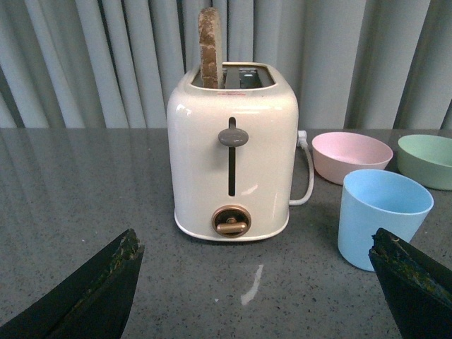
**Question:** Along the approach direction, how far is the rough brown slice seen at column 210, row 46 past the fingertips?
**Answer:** roughly 0.234 m

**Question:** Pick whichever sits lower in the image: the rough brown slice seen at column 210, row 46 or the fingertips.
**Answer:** the fingertips

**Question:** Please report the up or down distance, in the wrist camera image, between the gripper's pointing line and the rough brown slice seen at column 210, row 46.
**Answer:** 0.039 m up

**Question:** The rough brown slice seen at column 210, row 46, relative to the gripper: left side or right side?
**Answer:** left

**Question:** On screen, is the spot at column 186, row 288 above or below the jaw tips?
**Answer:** below

